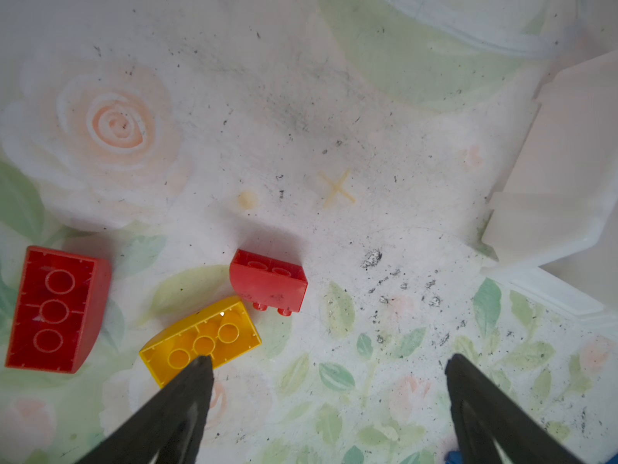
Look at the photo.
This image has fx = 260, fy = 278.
Nearest to the fingers out of the yellow brick @ column 200, row 341 and the larger red brick @ column 58, row 309? Reply in plain English.

Of the yellow brick @ column 200, row 341 and the larger red brick @ column 58, row 309, the one the claw is nearest to is the yellow brick.

Suppose you drive the end effector forward by 5 cm. Would you still come up short of the small red brick @ column 268, row 281? Write 1 for yes and 0 for no.

1

Is the small red brick @ column 268, row 281 within 2 cm of the gripper's line of approach? Write 1 for yes and 0 for no.

0

